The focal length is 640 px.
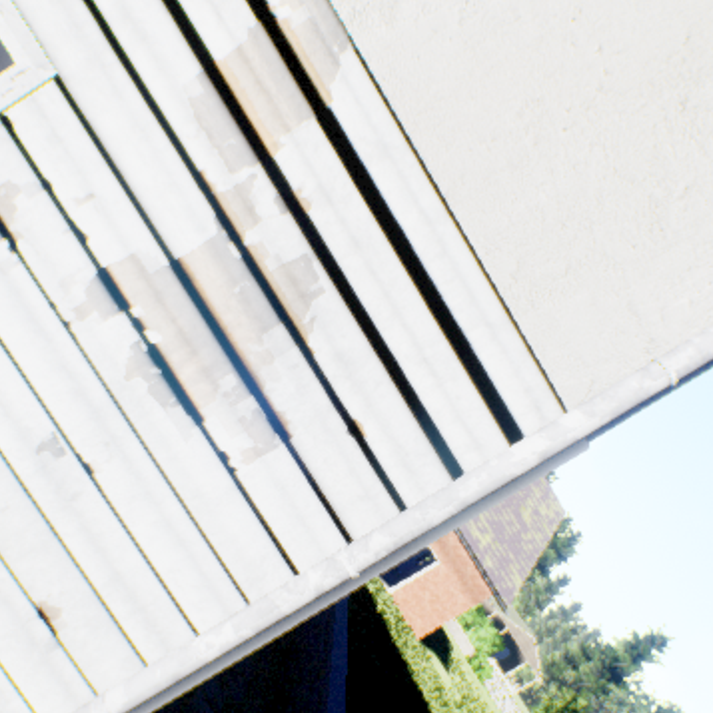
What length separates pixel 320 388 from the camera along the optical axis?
2.35m

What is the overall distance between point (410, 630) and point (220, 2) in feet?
69.3

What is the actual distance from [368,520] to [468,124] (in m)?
1.46

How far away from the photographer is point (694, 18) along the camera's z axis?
2407mm

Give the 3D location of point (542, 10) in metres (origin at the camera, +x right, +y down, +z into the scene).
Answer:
(0.64, -1.17, 2.41)

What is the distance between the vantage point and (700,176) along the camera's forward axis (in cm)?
238

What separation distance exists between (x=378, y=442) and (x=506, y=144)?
1.14m

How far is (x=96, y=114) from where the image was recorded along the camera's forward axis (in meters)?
2.39

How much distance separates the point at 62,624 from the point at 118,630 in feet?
0.70

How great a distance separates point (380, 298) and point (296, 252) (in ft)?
1.12

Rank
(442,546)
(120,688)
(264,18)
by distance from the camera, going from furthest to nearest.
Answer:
(442,546), (264,18), (120,688)

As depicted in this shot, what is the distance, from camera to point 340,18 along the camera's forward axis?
240 centimetres

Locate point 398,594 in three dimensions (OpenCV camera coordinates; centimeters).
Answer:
(152, 861, 2200)

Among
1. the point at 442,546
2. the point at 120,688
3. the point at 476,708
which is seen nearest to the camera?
the point at 120,688

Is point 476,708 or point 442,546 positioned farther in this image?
point 476,708

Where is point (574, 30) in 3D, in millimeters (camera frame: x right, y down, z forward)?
(756, -1102, 2406)

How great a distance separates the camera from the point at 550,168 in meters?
2.39

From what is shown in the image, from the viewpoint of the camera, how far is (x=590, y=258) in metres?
2.37

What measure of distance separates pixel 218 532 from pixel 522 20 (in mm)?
2106

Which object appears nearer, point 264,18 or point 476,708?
point 264,18

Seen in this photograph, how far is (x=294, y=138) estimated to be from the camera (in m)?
2.39

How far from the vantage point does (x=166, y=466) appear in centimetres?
233

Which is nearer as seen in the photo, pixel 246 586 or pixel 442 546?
pixel 246 586
